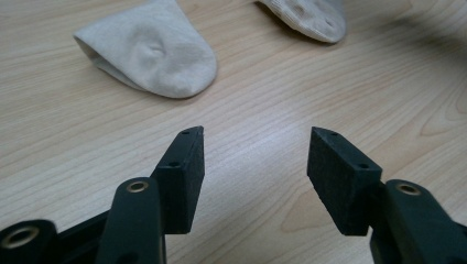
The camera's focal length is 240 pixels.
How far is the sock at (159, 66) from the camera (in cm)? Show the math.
Real size ≈ 7.8 cm
Edges: (119, 13), (182, 97)
Size in pixels = √((182 − 119)² + (97 − 13)²) = 105 px
Distance = focal length × real size / size in pixels = 240 × 7.8 / 105 = 17.8 cm
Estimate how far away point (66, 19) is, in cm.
22.5
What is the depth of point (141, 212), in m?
0.06
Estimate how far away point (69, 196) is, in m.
0.14
